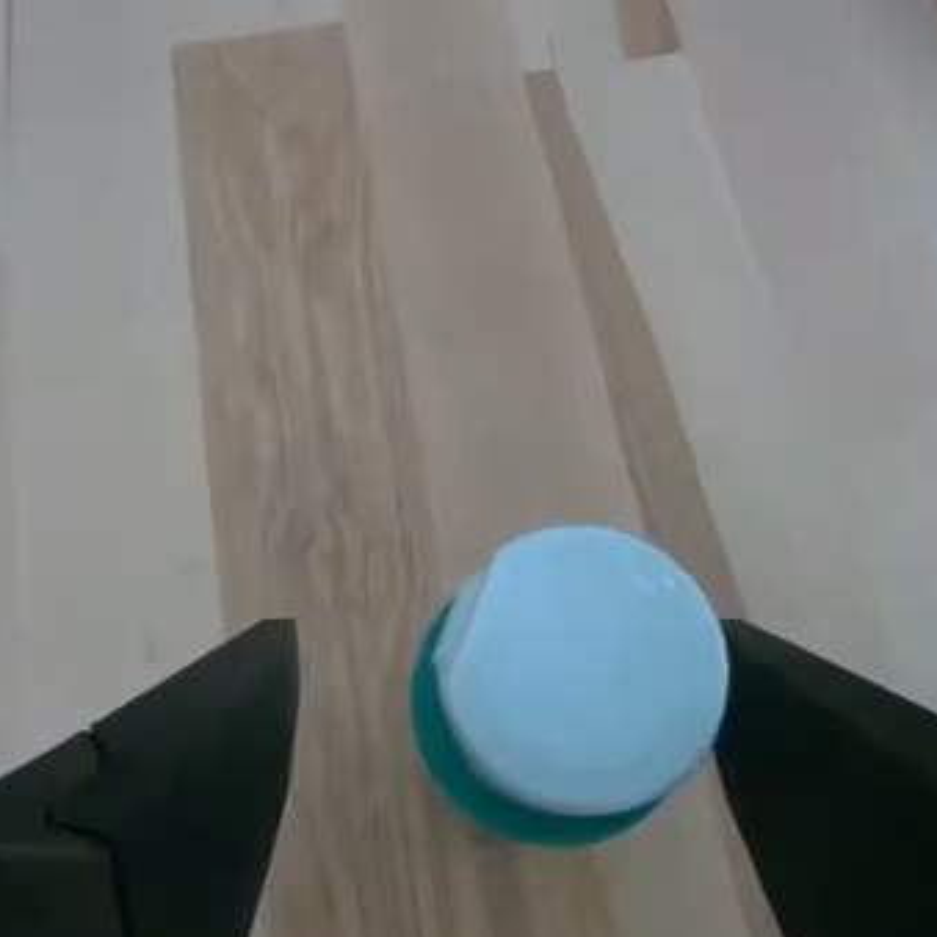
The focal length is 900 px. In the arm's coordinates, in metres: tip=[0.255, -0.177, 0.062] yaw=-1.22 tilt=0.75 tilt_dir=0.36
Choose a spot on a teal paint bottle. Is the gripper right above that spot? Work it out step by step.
Teal paint bottle: pixel (568, 689)
Where the gripper would land: (519, 662)
Offset right in the picture: about 0.003 m
Offset up in the picture: about -0.009 m
Picture right, in the arm's axes = (cos(yaw), sin(yaw)) = (cos(-1.22), sin(-1.22)) = (0.344, -0.939)
Picture up, in the arm's axes = (-sin(yaw), cos(yaw)) = (0.939, 0.344)
Move = offset right * picture right + offset up * picture up = 0.003 * (0.344, -0.939) + (-0.009) * (0.939, 0.344) = (-0.007, -0.006) m
Target = tip + move = (0.255, -0.177) + (-0.007, -0.006) = (0.248, -0.183) m
Distance to move = sqrt((-0.007)^2 + (-0.006)^2) = 0.009 m
Lined up (within 0.02 m)? 0.009 < 0.02, so yes
